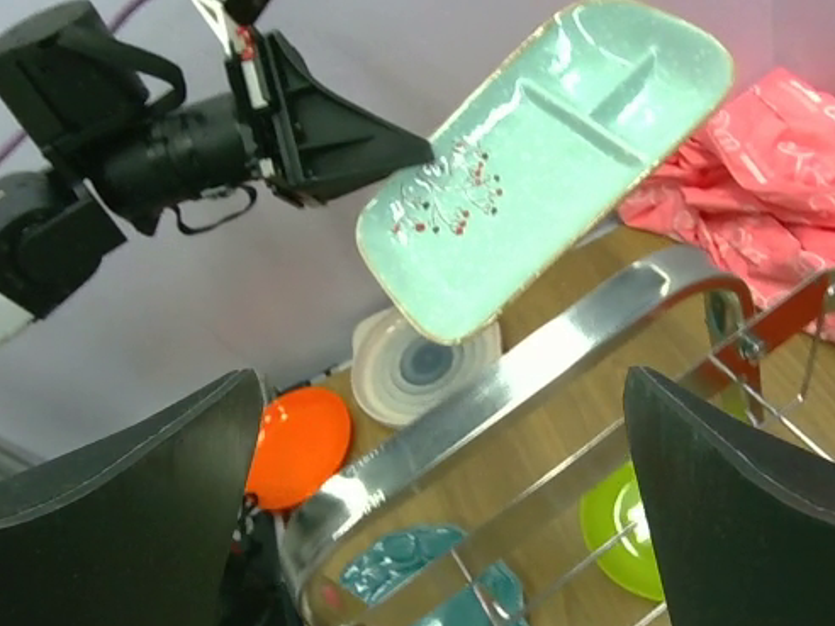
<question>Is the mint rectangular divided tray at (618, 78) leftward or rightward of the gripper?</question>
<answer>For the mint rectangular divided tray at (618, 78), it's right.</answer>
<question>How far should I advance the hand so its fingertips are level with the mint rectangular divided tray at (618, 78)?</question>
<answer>26.1 cm forward.</answer>
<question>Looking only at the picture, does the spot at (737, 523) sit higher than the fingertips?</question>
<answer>No.</answer>
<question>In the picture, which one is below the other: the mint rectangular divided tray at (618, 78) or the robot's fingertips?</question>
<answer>The robot's fingertips appear below the mint rectangular divided tray at (618, 78) in the picture.</answer>
